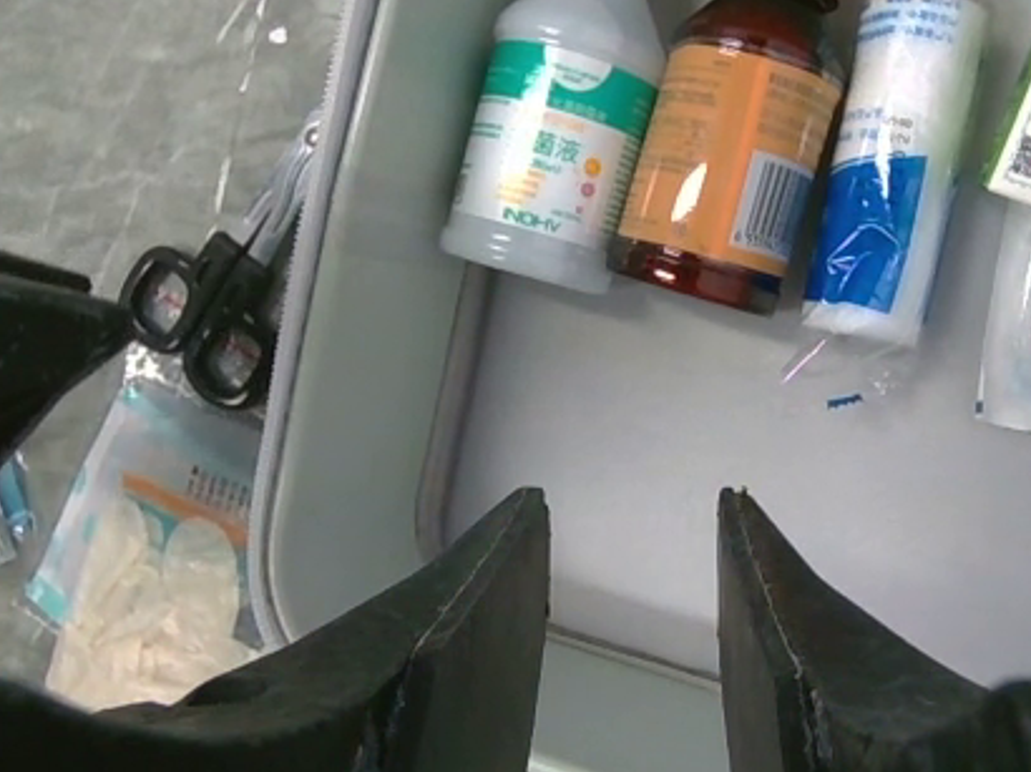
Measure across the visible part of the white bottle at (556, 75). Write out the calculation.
Actual size ≈ 4.1 cm
Edge pixels: (492, 59), (653, 100)
Size in the image = √((653 − 492)² + (100 − 59)²) = 166 px
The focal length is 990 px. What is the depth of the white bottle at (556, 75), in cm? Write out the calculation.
Depth = focal length × actual size ÷ size in the image = 990 × 4.1 ÷ 166 = 24.5 cm
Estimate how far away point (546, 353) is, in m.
0.287
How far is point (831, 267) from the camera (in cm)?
23.7
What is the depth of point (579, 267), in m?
0.248
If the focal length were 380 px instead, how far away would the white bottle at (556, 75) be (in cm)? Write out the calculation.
Depth = focal length × actual size ÷ size in the image = 380 × 4.1 ÷ 166 = 9.4 cm
